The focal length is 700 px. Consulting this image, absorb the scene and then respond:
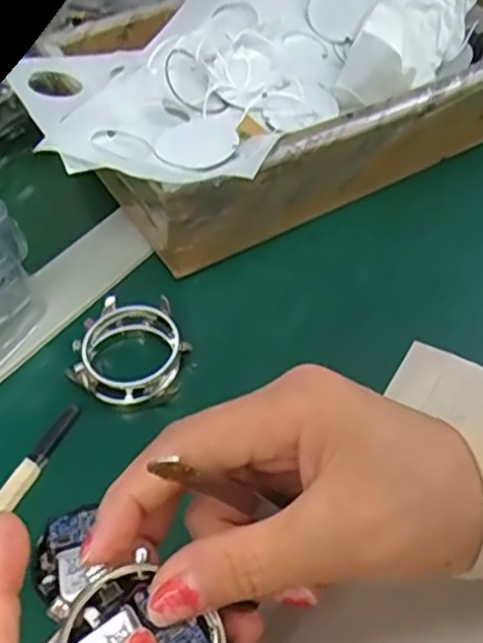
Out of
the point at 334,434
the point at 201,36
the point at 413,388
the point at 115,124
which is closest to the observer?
the point at 334,434

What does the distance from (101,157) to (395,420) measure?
0.200 meters

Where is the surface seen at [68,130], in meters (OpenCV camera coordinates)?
(-0.084, -0.093, 0.343)

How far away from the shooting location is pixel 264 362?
13.81 inches

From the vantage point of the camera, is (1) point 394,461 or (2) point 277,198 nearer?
(1) point 394,461

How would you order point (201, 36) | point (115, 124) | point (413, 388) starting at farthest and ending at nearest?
point (201, 36) > point (115, 124) > point (413, 388)

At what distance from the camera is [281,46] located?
41.3 centimetres

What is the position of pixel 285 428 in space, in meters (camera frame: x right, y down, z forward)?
(0.012, 0.029, 0.187)

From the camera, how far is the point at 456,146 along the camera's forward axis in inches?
16.48

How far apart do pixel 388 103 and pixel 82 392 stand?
0.703 ft

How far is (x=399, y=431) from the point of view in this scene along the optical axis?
7.59 inches

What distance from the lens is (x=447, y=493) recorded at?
183 millimetres

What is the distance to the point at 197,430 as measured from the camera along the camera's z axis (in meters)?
0.190

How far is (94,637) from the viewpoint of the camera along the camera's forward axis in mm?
178

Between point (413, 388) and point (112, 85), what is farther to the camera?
point (112, 85)

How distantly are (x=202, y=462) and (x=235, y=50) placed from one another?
282mm

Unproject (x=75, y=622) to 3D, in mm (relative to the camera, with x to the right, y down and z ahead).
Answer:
(-41, 76, 176)

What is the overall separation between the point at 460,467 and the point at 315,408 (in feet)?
0.143

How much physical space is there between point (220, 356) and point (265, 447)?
0.160 meters

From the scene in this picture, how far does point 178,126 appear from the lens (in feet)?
1.198

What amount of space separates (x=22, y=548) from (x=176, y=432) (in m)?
0.049

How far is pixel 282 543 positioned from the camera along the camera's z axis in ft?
0.586

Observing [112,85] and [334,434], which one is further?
[112,85]
